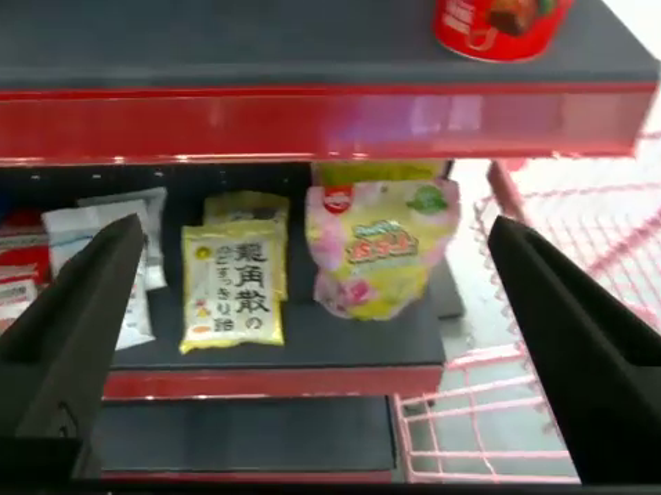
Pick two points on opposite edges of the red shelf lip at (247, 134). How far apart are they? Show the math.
Actual size ≈ 3.8 cm
Endpoints: (247, 88), (248, 161)
Size in the image = √((248 - 247)² + (161 - 88)²) = 73 px
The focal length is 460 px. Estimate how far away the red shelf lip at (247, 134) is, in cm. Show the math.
Depth = focal length · actual size / size in the image = 460 · 3.8 / 73 = 23.9 cm
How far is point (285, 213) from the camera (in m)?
0.696
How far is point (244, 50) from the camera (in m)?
0.243
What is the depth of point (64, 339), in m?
0.081
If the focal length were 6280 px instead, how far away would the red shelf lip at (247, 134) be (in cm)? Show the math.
Depth = focal length · actual size / size in the image = 6280 · 3.8 / 73 = 326.9 cm
